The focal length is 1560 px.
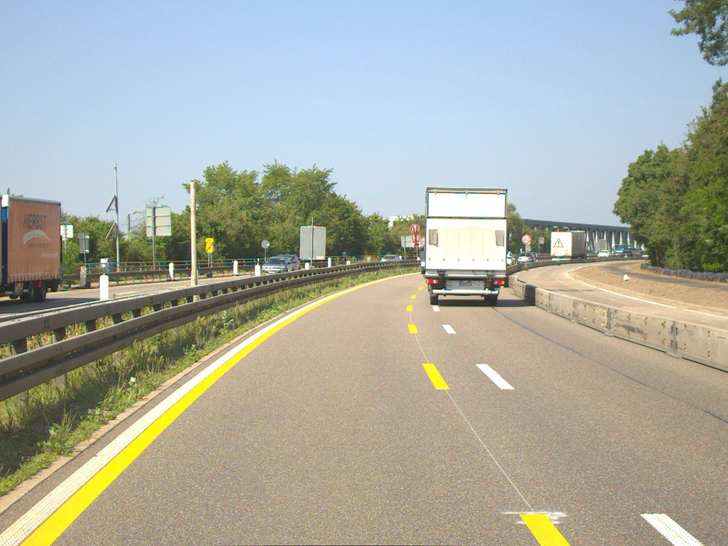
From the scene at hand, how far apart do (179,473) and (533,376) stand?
9600mm

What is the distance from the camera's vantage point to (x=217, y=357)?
22.9 metres

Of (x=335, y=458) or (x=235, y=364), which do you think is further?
(x=235, y=364)

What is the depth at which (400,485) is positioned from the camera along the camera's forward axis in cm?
1063

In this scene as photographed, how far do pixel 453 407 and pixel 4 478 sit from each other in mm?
6783

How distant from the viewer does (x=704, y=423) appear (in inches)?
571

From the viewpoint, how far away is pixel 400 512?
9.36 m

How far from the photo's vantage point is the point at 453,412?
15.4 meters

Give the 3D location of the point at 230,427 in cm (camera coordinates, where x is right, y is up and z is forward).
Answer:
(-119, -137, 1393)

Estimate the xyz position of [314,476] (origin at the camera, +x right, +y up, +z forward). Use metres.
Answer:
(-0.35, -1.42, 10.94)

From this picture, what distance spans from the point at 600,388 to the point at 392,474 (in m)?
7.73

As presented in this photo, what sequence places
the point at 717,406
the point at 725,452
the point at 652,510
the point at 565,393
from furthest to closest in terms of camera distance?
the point at 565,393 > the point at 717,406 > the point at 725,452 > the point at 652,510

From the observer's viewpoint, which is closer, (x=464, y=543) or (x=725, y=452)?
(x=464, y=543)

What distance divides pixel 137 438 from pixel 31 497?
3193mm

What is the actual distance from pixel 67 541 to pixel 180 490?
185 cm

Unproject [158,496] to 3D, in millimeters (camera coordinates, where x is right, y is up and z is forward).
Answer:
(-1317, -1424, 9968)

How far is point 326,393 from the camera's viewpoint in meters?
17.6

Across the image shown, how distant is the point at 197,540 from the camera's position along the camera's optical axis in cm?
846

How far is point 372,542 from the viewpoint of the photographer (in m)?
8.35

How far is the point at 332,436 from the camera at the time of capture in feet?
43.8

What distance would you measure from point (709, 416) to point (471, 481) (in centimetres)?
504

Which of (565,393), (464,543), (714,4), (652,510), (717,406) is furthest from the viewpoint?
(714,4)
